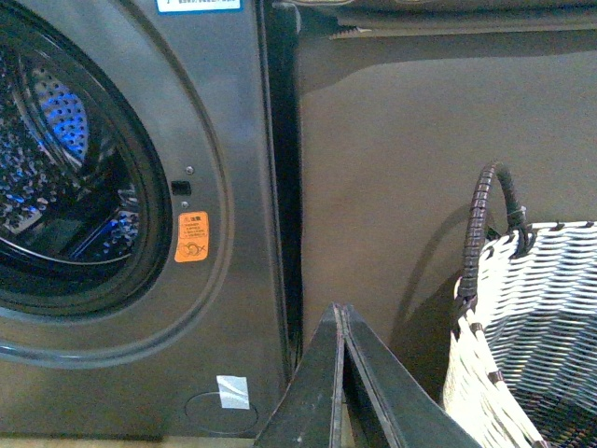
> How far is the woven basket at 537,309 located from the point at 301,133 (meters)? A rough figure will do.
0.32 meters
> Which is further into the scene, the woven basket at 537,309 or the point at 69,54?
the woven basket at 537,309
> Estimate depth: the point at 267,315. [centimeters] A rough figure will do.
43 centimeters
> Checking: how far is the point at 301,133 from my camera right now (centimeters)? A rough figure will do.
35 centimeters
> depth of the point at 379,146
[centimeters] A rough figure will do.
35 centimeters
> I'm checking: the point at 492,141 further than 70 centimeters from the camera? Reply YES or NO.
NO
